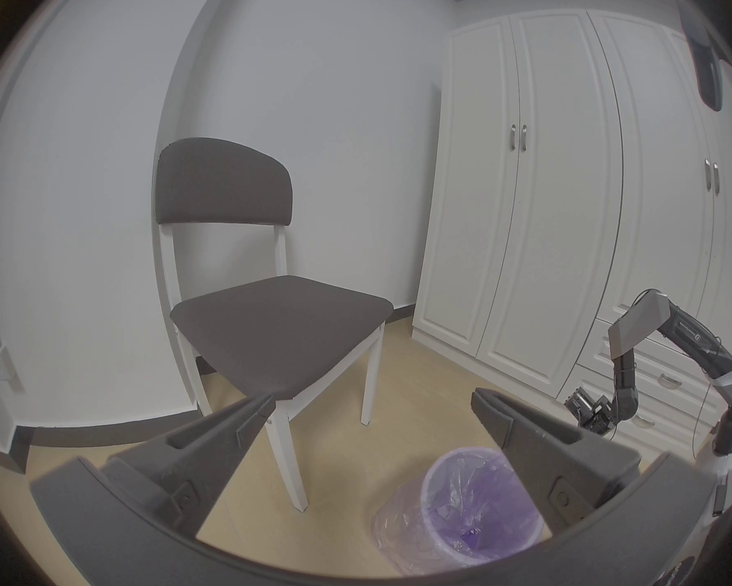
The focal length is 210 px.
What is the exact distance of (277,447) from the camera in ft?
0.858

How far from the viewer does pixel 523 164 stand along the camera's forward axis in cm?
61.8

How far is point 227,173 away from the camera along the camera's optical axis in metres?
0.413

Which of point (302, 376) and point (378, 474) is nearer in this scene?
point (302, 376)

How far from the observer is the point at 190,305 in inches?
14.27

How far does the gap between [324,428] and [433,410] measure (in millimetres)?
399

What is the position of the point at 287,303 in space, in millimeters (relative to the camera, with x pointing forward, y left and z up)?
(431, 163, -23)

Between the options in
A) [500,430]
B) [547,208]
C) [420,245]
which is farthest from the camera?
[420,245]

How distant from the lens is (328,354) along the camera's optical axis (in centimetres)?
29.1

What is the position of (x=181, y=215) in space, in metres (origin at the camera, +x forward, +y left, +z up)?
(0.346, 0.385, 0.159)

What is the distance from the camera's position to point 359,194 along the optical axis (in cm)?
95.6

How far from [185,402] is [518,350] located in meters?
1.175

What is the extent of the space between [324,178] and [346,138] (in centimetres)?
22.0

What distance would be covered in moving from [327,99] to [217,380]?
4.028 ft

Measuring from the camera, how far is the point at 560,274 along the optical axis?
0.593 metres

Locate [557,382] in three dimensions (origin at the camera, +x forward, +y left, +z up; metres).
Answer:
(0.618, -0.745, -0.351)

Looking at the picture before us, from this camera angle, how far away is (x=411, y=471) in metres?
0.485

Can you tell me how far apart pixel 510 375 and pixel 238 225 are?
1237mm

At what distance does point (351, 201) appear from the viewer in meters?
0.940

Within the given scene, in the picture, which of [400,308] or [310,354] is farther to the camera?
[400,308]

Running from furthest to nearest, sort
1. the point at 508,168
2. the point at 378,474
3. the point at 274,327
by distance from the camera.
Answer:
the point at 508,168, the point at 378,474, the point at 274,327

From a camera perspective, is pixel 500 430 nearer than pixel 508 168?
Yes

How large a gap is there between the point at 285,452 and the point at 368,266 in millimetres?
953
